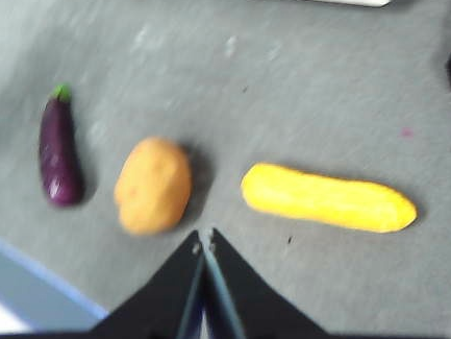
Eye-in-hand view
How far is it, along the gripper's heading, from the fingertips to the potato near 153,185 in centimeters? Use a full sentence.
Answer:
Depth-wise, along the approach, the potato near 153,185 lies in front of the fingers by 24.5 centimetres.
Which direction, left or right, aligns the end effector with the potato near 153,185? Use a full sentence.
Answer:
The side of the gripper that the potato near 153,185 is on is the left.
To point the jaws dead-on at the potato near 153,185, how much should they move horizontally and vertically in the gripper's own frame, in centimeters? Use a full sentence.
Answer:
It's 4.3 centimetres left and 9.8 centimetres down in the gripper's frame.
